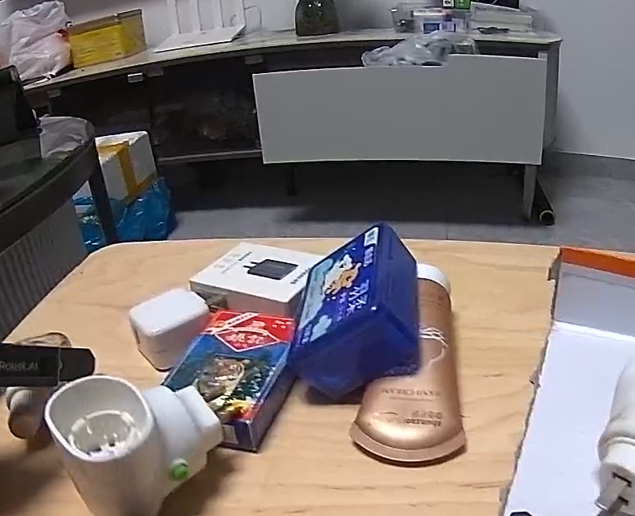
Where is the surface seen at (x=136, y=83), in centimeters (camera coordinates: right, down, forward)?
(-45.6, -45.7, 142.1)

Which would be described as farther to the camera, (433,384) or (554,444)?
(433,384)

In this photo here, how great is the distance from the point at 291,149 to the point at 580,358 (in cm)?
105.8

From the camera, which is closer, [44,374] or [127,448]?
[127,448]

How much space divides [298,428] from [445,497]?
0.081 metres

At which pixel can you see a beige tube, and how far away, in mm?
(418, 384), 272 mm

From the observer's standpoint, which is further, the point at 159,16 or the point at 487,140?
the point at 159,16

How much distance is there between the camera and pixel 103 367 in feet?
1.121

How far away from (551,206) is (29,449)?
4.638ft

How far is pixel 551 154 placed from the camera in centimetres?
164.9

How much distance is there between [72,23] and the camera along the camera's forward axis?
1671 mm

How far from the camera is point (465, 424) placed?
0.268 meters

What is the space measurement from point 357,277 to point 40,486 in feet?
0.630

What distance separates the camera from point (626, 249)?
48.59 inches

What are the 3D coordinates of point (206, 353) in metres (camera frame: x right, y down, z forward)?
(-0.059, 0.050, 0.310)

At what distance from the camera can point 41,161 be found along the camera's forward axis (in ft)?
2.011

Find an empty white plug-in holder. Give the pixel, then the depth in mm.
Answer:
[125,439], 225 mm

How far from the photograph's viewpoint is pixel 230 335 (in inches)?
12.72

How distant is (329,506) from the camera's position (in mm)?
233
